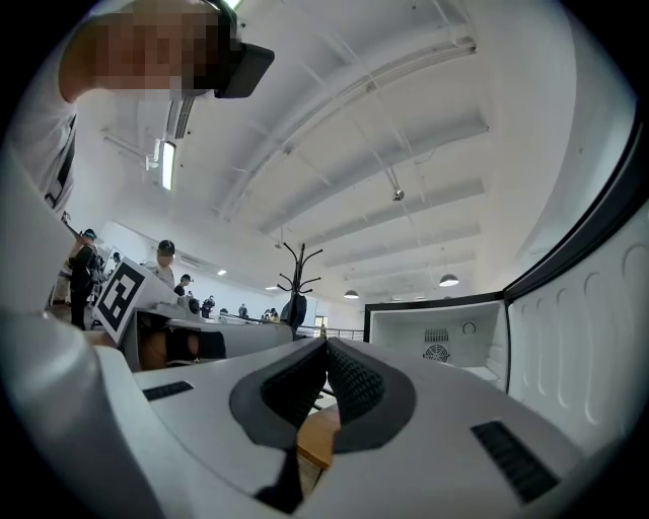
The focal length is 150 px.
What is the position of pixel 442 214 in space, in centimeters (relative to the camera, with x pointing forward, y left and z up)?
(363.0, -329.0, 129.3)

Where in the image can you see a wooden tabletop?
(319,431)

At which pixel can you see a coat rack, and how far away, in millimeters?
(296, 282), 1430 millimeters

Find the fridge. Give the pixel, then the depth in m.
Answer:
(436, 340), 0.533 m

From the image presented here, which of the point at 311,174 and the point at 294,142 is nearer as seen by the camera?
the point at 294,142

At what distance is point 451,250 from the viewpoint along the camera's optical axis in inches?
182.21

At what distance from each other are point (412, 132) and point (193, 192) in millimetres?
5618

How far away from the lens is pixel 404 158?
8.348ft

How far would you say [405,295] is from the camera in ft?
22.593

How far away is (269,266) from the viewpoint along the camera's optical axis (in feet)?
20.413

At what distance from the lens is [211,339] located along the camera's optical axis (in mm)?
88

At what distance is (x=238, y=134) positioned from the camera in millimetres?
2256

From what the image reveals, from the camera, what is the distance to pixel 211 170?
290.7cm

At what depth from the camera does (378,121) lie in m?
2.113

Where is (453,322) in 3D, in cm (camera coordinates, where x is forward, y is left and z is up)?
(51.3, -54.2, -26.7)

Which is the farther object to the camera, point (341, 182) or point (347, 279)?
point (347, 279)

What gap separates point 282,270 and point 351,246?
3.056 m

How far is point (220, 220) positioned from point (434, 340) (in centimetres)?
582.1

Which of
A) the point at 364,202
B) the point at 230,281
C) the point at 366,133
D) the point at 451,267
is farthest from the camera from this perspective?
the point at 230,281

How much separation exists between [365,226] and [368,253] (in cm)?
155.8
